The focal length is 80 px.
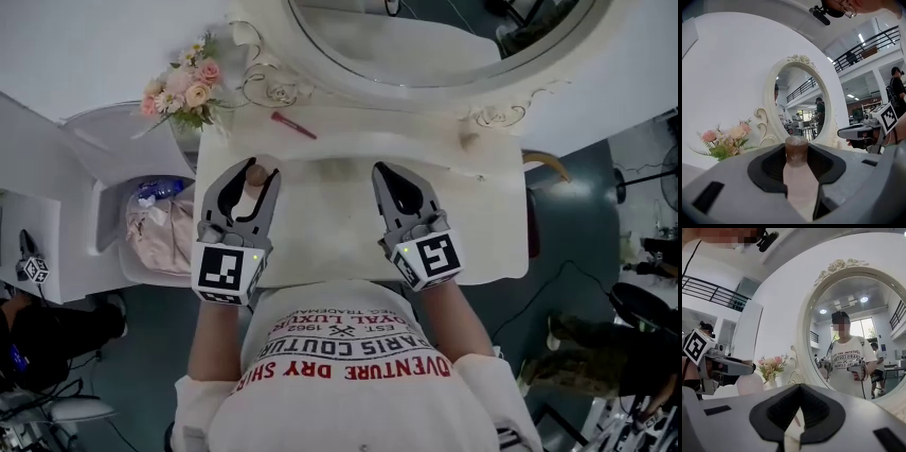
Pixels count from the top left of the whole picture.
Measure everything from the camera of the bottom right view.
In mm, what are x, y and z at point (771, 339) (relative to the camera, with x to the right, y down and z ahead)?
(-188, -5, 654)

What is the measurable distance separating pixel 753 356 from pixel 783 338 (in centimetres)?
69.4

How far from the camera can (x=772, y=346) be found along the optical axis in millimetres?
609

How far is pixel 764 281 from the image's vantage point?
207.5 centimetres

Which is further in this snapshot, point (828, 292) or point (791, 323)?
point (791, 323)

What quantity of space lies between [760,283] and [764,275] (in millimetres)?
576

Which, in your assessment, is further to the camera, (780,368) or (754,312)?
(754,312)

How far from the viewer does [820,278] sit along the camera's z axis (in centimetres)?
35.9

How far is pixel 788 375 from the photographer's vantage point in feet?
1.287

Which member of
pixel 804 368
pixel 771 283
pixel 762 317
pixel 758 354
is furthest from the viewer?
pixel 771 283

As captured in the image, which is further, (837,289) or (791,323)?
(791,323)

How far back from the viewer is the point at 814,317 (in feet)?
1.313

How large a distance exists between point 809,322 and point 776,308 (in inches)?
18.64

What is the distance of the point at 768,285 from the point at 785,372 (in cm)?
179.2

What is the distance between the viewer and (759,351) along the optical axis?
851 millimetres

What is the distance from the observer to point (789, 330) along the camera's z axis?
0.478 metres

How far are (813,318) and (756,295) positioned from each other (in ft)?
8.438

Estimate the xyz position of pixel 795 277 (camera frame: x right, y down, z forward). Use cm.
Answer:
(0.1, -60.8, 66.2)

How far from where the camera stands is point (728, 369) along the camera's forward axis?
0.153m

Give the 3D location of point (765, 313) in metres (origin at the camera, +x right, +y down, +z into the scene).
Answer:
(-0.366, -0.340, 0.984)

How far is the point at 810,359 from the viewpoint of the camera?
13.33 inches

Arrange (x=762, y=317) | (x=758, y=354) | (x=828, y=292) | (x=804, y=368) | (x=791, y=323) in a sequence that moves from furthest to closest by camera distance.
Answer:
(x=762, y=317) > (x=758, y=354) > (x=791, y=323) > (x=828, y=292) > (x=804, y=368)

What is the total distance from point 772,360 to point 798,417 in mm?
287
